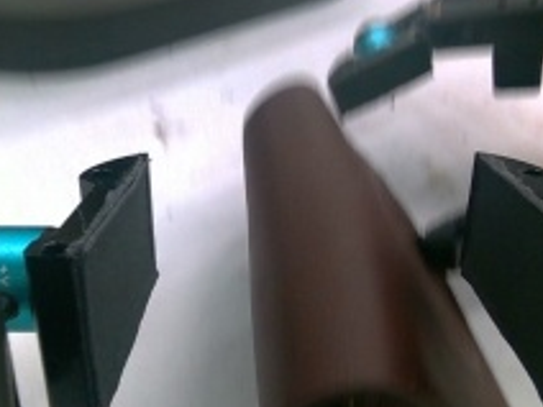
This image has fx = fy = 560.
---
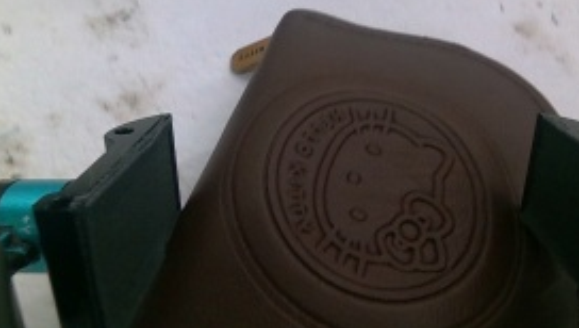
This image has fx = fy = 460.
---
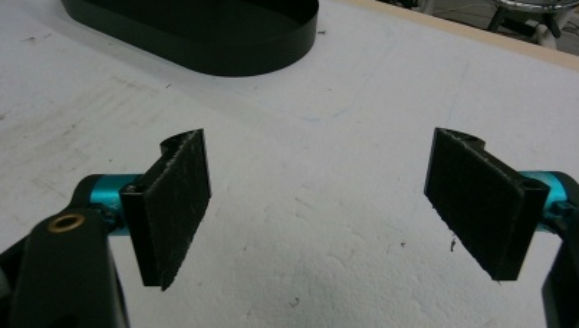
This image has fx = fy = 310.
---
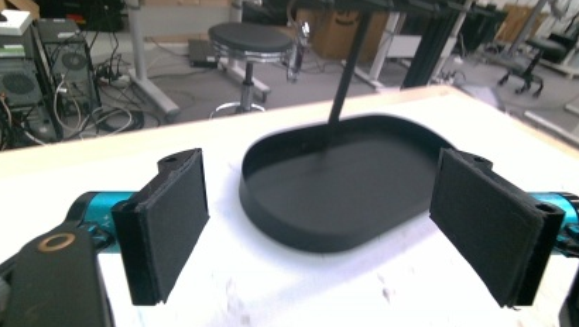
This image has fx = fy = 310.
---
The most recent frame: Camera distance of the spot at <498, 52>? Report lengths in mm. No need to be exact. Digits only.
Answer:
3762
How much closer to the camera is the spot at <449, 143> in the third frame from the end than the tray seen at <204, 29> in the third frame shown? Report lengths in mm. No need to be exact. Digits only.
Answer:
216
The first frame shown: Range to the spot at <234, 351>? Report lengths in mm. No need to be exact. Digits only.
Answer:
162
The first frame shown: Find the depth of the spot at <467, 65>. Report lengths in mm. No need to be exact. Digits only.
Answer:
314
